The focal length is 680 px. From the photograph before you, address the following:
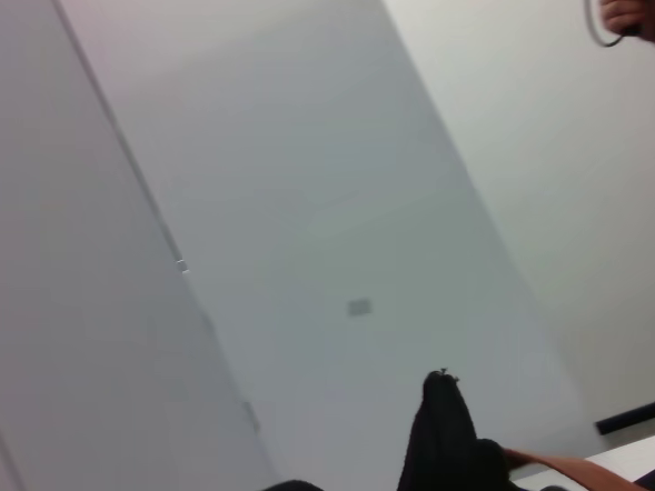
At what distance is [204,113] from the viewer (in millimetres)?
922

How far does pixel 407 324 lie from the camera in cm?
89.5

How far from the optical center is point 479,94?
2161 mm

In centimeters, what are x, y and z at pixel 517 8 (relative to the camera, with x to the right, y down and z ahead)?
(58.7, -73.6, 212.4)

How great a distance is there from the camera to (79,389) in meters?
0.626

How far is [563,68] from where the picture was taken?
2117 millimetres

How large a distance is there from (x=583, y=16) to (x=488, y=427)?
5.393 ft

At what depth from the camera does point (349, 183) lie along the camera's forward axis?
89.7 cm

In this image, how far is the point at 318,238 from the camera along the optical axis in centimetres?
90.7

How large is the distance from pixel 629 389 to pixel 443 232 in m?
1.611

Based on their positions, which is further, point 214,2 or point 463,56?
point 463,56

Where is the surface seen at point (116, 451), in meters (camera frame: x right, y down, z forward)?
(-0.198, 0.194, 0.637)

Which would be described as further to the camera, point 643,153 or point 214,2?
point 643,153

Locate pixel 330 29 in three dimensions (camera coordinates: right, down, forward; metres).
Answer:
(0.004, -0.285, 0.894)

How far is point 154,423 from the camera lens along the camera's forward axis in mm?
720

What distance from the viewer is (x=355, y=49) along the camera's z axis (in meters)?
0.890

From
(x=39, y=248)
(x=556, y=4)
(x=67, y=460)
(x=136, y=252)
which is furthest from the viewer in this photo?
(x=556, y=4)

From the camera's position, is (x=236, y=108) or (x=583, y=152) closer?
(x=236, y=108)

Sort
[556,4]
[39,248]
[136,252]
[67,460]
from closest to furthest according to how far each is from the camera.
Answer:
1. [67,460]
2. [39,248]
3. [136,252]
4. [556,4]

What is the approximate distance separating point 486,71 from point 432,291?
4.749ft

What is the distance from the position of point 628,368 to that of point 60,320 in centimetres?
198.3

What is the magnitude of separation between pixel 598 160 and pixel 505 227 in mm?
343

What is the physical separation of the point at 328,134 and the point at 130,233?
28.6 cm
